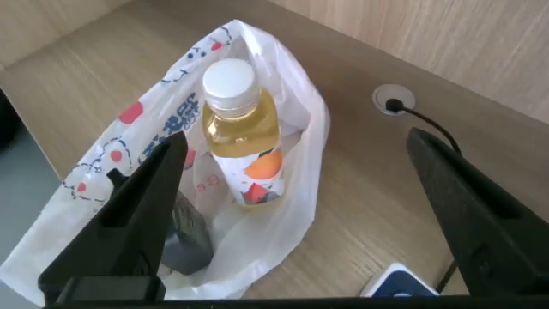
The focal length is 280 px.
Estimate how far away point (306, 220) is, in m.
0.259
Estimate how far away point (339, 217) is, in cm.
30.4
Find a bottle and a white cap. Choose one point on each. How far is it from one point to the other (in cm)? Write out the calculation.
Bottle: at (241, 128), depth ≈ 20.2 cm
White cap: at (229, 81), depth ≈ 18.4 cm
Gap in the image plane ≈ 3.0 cm
Depth gap = 20.2 - 18.4 = 1.8 cm
Total distance = sqrt(gap in the image plane^2 + depth gap^2) = sqrt(3.0^2 + 1.8^2) = 3.5 cm
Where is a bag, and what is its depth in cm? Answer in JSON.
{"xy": [256, 236], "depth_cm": 27.9}
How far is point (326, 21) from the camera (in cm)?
48.1
